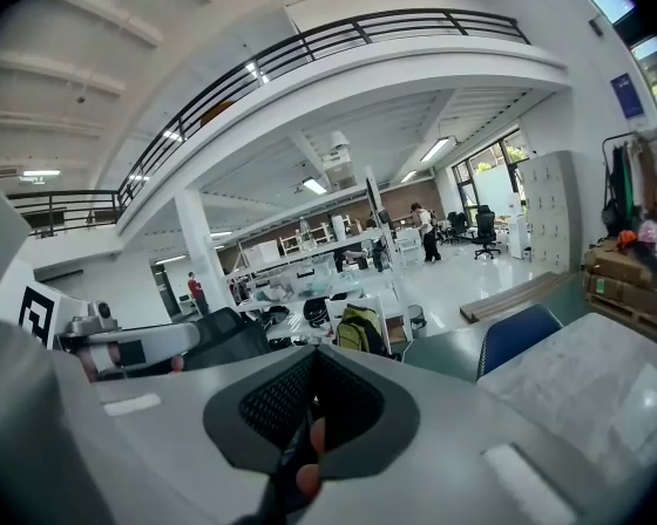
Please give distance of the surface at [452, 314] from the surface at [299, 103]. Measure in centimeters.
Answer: Taking depth into account, the surface at [452, 314] and the surface at [299, 103] are 296.1 centimeters apart.
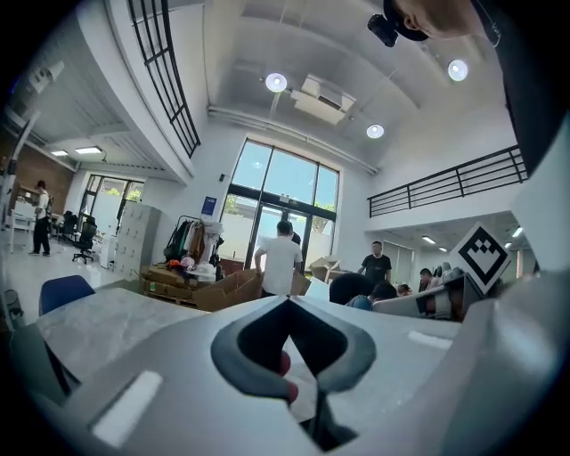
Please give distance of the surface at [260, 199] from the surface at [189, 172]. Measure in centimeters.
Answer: Taking depth into account, the surface at [260, 199] and the surface at [189, 172] are 195.7 centimeters apart.
